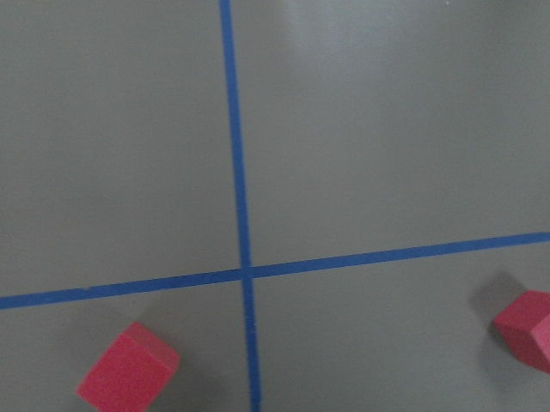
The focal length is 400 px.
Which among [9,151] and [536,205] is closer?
[9,151]

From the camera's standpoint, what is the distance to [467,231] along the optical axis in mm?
389

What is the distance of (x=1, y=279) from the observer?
1.062 feet

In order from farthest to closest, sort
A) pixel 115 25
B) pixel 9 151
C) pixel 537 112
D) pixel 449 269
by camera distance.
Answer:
pixel 537 112
pixel 449 269
pixel 115 25
pixel 9 151

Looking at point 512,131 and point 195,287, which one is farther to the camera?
point 512,131

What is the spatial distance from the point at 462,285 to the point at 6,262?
0.406 metres

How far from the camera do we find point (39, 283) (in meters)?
0.328

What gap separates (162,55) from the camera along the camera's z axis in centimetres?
35.8

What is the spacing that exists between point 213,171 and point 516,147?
30.5cm

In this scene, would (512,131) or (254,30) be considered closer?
(254,30)

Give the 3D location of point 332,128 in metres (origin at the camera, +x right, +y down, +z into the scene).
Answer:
(0.054, -0.075, 0.376)

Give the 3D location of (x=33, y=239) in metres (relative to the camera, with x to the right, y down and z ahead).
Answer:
(-0.200, 0.027, 0.330)

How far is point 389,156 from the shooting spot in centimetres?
38.3

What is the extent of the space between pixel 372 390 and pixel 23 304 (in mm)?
309

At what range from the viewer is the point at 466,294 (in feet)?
1.261

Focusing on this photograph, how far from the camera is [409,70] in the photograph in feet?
1.290

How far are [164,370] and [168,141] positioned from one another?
0.188m

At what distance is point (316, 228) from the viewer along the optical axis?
0.367m

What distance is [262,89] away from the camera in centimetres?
36.9

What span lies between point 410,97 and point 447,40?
7.4cm

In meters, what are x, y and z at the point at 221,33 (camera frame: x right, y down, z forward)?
(-0.050, -0.161, 0.368)

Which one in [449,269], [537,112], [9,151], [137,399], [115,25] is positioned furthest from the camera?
[537,112]
